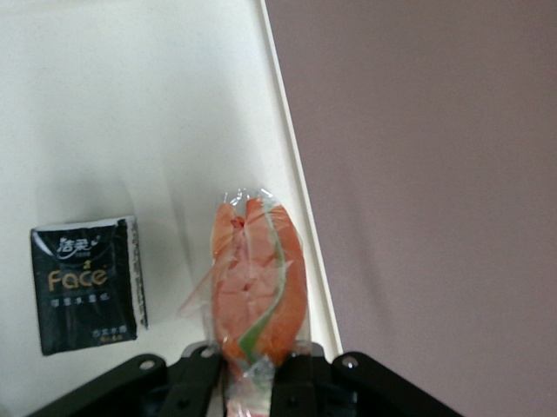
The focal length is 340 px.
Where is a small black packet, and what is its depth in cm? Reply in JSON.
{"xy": [85, 262], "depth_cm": 19.2}
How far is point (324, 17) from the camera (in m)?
0.25
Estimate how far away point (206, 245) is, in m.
0.23
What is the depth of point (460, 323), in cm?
24.6
